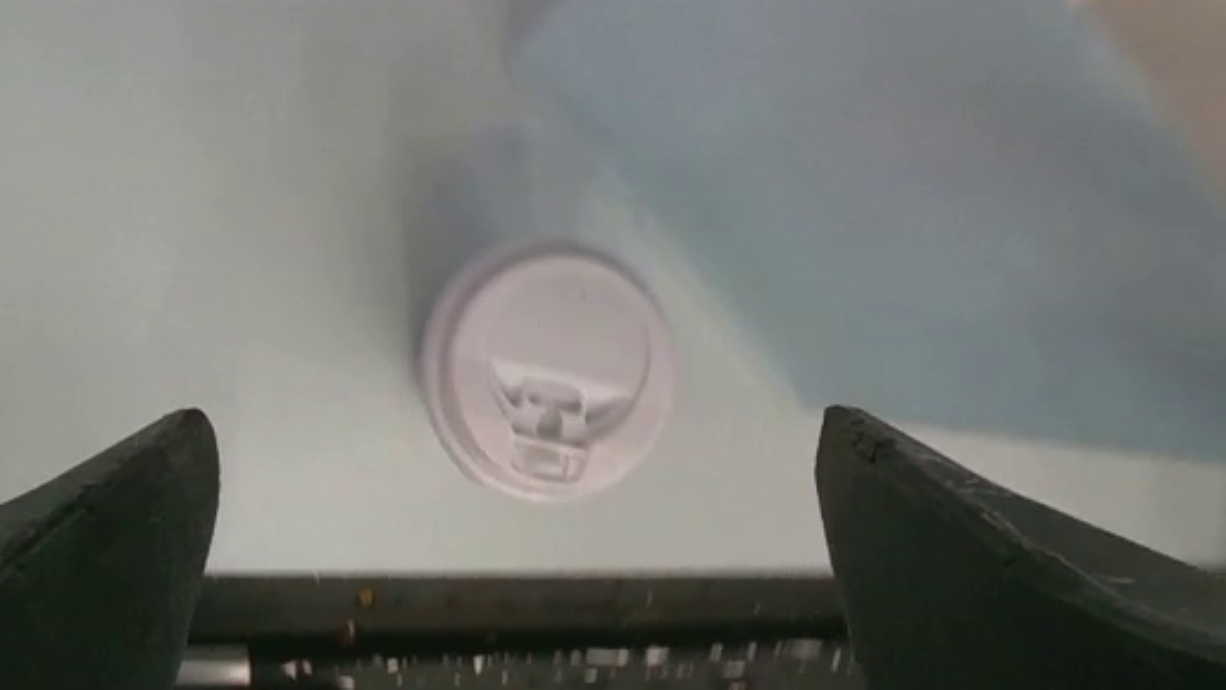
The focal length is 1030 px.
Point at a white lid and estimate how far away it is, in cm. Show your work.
Pixel: (546, 339)
Endpoints: (547, 246), (547, 500)
Size in the image = 500 - 246 = 254 px
True size ~ 8.5 cm
Distance from the camera = focal length * true size / size in the image = 1030 * 8.5 / 254 = 34.5 cm
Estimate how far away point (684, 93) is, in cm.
36.6
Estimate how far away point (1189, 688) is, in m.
0.066
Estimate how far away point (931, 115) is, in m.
0.266
